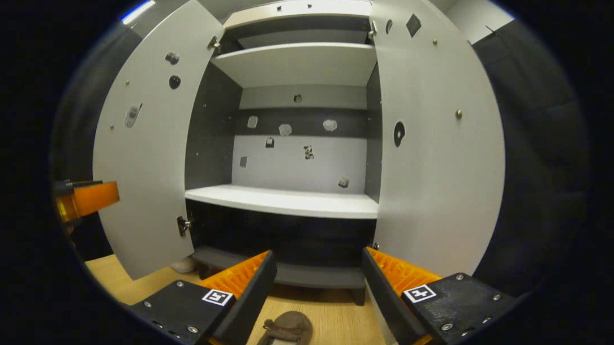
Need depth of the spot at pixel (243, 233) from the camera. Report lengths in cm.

Approximately 60 cm.

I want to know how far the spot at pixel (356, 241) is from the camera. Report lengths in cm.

About 56 cm from the camera.

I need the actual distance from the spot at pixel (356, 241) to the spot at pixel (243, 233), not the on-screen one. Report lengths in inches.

I get 16 in.

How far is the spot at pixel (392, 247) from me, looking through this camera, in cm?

Around 23 cm.

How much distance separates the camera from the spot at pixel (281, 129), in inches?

Looks like 25 in.

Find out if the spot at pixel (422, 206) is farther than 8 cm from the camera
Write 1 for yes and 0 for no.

1

